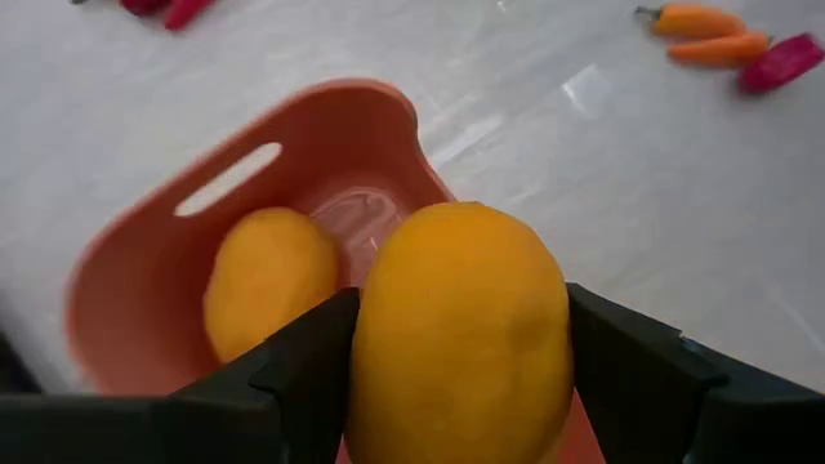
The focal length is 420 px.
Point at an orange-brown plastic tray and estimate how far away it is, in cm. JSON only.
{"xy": [351, 174], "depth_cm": 21.5}
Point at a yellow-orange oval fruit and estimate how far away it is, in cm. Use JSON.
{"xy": [462, 391], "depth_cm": 7.5}
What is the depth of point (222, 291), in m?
0.168
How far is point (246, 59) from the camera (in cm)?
22.9
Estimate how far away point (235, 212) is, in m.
0.182
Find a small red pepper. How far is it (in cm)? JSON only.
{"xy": [794, 56], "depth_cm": 22.1}
